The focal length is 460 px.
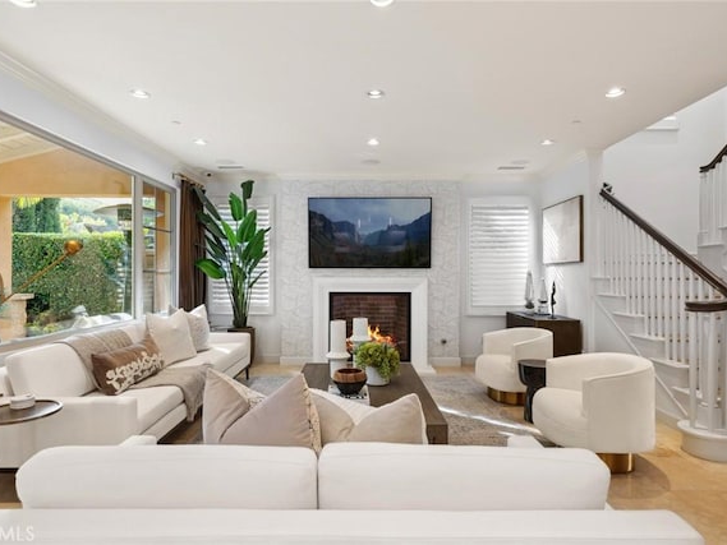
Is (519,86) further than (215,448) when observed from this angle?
Yes

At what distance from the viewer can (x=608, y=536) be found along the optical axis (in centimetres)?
103

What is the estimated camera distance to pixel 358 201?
615 centimetres

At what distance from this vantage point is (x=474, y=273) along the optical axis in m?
6.29

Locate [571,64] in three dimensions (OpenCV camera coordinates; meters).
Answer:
(1.31, -1.31, 2.85)

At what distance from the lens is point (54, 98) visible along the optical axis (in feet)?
11.1

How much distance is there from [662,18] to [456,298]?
4.21m

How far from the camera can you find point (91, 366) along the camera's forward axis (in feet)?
10.4

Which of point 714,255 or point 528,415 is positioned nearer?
point 528,415

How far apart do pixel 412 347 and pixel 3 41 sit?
4.98 m

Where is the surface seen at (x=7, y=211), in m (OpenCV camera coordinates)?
(-2.37, -0.41, 3.08)

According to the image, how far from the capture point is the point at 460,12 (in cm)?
229

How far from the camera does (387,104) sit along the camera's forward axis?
3.55m

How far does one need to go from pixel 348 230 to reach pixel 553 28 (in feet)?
13.0

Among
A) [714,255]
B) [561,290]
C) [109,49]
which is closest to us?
[109,49]

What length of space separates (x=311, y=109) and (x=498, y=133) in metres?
1.84

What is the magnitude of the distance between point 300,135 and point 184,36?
6.24ft

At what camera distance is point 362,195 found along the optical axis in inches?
245

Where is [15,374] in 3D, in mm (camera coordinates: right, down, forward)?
(-1923, 566, 2564)

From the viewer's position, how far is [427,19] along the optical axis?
93.1 inches

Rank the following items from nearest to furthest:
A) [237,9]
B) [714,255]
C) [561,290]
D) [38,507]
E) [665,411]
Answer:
1. [38,507]
2. [237,9]
3. [665,411]
4. [714,255]
5. [561,290]

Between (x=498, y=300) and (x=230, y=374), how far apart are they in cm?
366
